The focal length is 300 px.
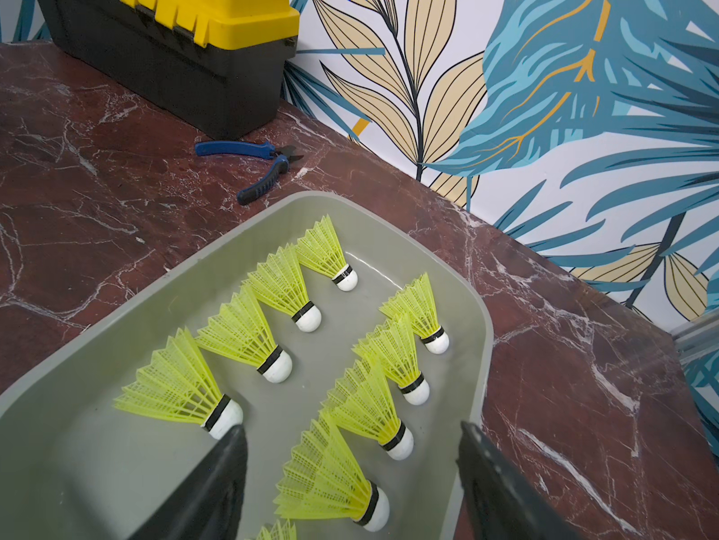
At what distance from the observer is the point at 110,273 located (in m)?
0.28

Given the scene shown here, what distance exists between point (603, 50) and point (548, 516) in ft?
1.80

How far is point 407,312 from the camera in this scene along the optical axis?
320mm

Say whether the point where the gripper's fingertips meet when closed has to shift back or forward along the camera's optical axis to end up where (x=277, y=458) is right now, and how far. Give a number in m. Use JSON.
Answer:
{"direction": "forward", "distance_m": 0.140}

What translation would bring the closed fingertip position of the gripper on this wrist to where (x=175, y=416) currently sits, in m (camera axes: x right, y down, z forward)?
(-0.126, 0.045, 0.111)

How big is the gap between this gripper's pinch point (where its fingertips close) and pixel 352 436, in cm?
18.7

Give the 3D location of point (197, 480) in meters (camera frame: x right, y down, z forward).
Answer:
(-0.038, 0.046, 0.071)

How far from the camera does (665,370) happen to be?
460 mm

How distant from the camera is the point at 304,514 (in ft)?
0.63

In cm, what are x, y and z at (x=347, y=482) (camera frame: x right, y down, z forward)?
(-0.9, 13.5, 20.9)

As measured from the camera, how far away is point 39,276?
0.858ft

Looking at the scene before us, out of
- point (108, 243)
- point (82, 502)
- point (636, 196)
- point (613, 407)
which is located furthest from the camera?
point (636, 196)

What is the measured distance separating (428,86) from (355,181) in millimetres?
195

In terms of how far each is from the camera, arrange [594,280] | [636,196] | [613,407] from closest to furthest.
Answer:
[613,407] → [636,196] → [594,280]

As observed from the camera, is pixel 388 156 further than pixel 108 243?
Yes

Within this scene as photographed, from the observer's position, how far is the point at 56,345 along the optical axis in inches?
9.27

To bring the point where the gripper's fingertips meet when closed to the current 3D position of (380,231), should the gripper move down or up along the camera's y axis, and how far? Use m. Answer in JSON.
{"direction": "up", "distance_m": 0.093}

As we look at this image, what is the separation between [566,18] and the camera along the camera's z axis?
40.4 centimetres

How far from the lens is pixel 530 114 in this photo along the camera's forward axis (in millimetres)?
477

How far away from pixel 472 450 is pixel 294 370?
0.22 m

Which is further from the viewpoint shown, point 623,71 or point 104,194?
point 623,71

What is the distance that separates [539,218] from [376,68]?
1.251ft

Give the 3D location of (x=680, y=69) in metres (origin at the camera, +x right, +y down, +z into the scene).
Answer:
(0.404, -0.235, 0.389)

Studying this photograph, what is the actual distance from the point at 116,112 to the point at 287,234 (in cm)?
32.3

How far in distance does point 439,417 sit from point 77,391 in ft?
0.92

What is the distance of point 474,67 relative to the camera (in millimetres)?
473
